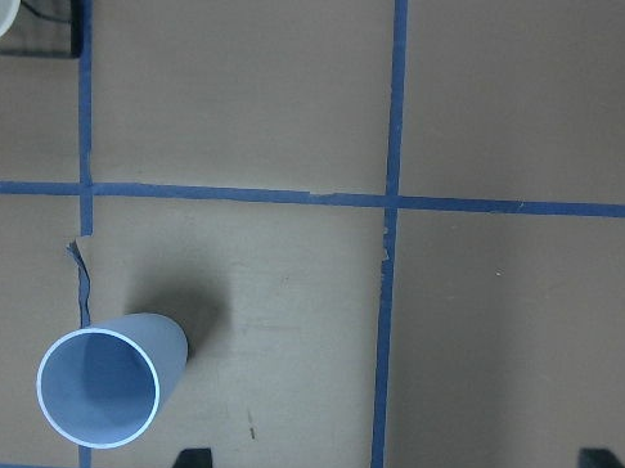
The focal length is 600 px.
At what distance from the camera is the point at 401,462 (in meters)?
0.48

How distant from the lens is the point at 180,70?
0.47 metres

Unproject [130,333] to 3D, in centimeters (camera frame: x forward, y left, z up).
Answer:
(40.4, 12.1, -6.7)

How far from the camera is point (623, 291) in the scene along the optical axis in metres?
0.45

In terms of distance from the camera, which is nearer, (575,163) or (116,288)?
(575,163)

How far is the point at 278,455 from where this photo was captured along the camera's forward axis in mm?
489

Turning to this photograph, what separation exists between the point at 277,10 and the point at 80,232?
23.2 cm

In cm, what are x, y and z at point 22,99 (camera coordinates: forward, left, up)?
(48.1, 22.6, 10.5)

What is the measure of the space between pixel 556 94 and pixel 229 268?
0.29 m

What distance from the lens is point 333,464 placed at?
48.5 cm

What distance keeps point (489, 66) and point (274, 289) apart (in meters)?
0.24

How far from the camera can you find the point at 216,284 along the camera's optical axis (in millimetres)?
481

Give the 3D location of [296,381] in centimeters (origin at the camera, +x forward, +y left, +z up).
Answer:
(48.2, 1.3, -11.9)

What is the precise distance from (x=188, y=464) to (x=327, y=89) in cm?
36.7

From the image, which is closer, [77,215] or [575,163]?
[575,163]

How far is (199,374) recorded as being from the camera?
48.9 cm

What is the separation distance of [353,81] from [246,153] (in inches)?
3.91

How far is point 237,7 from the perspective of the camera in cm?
46.2

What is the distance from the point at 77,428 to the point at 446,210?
30.6cm

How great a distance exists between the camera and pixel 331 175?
46.6cm

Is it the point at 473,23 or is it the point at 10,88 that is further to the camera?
the point at 10,88
